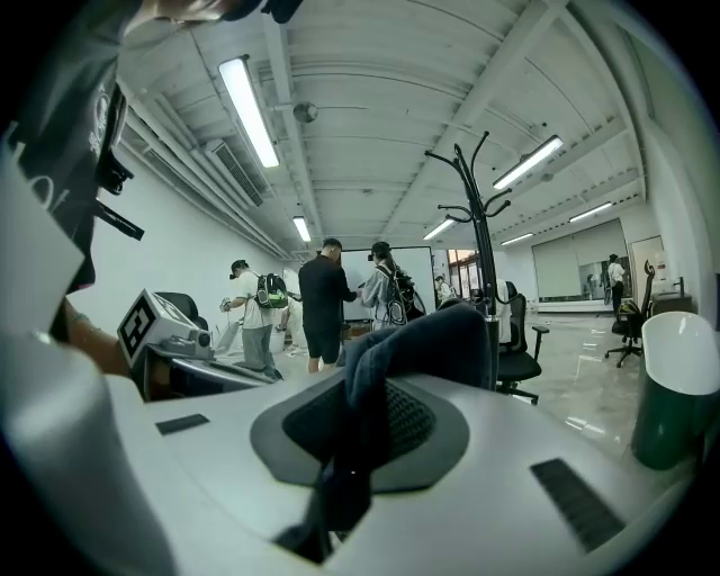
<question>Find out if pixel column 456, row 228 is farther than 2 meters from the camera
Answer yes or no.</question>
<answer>yes</answer>
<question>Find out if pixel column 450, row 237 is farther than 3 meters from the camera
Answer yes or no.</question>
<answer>yes</answer>
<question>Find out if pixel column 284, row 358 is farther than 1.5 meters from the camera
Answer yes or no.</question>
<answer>yes</answer>
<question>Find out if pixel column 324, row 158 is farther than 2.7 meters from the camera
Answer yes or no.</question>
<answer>no</answer>
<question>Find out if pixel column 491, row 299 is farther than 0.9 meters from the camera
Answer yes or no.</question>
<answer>no</answer>
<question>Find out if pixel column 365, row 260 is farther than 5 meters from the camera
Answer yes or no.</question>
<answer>no</answer>
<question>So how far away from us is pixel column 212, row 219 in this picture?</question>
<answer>Looks like 2.06 meters.</answer>
